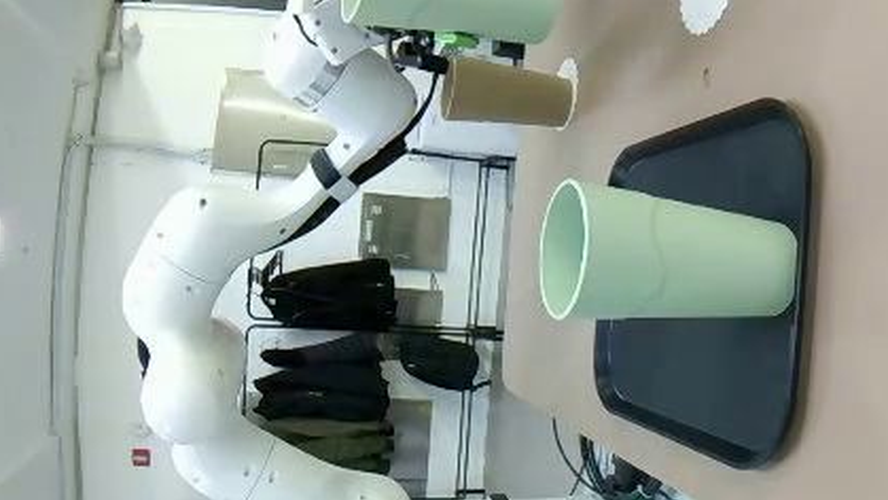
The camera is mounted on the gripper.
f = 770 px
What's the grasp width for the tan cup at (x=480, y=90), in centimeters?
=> I'd estimate 6.9 cm.
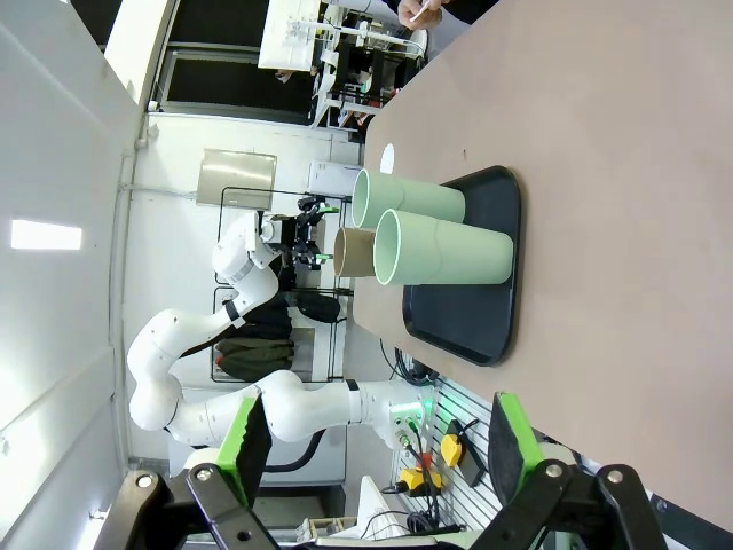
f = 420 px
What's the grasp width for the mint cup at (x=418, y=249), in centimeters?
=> I'd estimate 7.2 cm.
